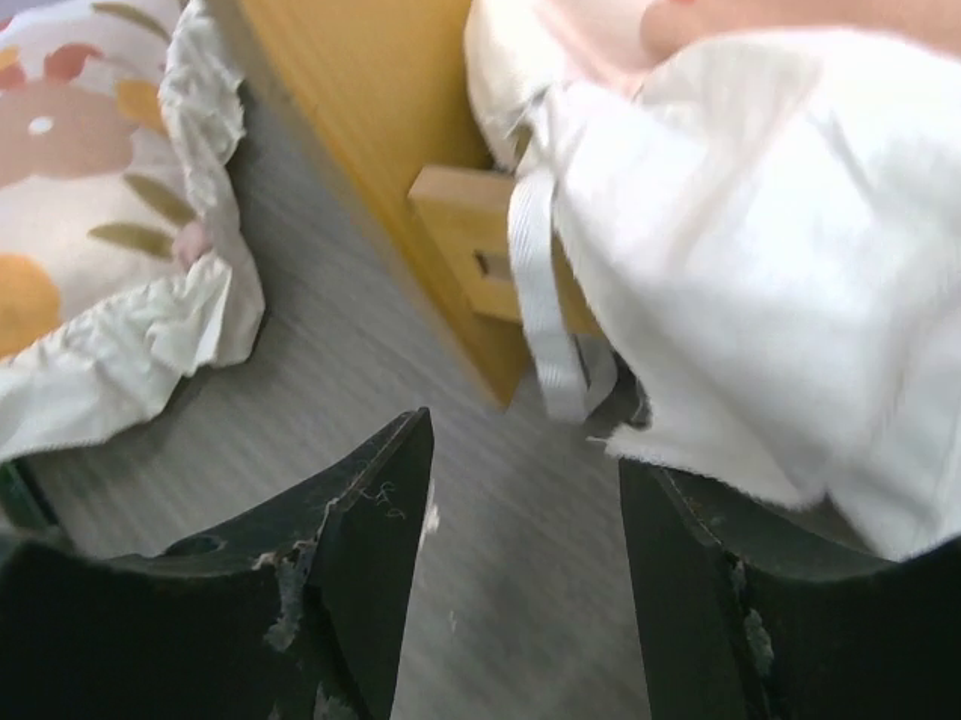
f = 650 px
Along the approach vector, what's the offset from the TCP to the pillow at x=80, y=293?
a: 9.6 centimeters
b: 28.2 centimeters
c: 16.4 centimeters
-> a
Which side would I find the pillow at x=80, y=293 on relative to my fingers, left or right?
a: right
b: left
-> b
